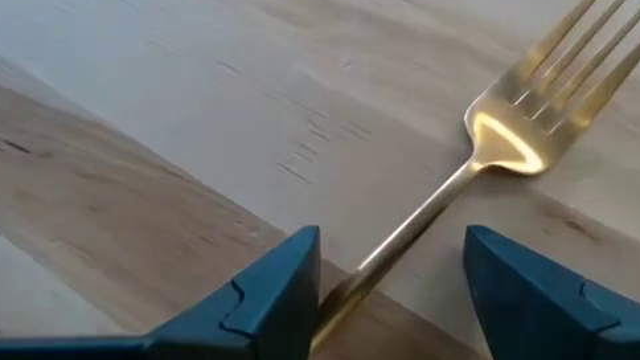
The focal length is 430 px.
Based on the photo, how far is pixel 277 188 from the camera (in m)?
0.121

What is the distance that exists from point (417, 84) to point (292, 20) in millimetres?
45

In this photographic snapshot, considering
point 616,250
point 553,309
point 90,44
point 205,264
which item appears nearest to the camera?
point 553,309

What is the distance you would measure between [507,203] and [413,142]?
0.029 meters

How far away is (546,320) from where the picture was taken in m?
0.067

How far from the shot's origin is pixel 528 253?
3.32 inches

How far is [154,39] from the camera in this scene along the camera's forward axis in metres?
0.143

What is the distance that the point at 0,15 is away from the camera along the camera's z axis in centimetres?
15.9

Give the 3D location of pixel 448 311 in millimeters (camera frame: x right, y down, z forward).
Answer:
(32, 32, 104)

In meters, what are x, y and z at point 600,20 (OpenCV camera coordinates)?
(0.081, -0.046, 0.115)

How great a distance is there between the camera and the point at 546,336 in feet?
0.220

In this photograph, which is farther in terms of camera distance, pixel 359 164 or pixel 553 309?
pixel 359 164

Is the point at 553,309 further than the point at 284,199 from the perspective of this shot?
No

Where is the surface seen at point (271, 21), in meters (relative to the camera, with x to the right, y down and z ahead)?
(-0.015, -0.050, 0.136)

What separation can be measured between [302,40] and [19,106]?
94 millimetres

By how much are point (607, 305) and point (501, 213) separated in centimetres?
4.6

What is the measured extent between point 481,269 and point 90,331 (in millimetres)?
103

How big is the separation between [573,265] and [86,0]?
0.173 meters

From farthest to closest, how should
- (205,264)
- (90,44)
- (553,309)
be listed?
(90,44) → (205,264) → (553,309)

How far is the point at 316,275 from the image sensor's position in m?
0.098

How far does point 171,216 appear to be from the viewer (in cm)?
12.5

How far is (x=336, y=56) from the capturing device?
128 mm

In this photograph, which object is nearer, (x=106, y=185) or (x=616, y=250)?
(x=616, y=250)
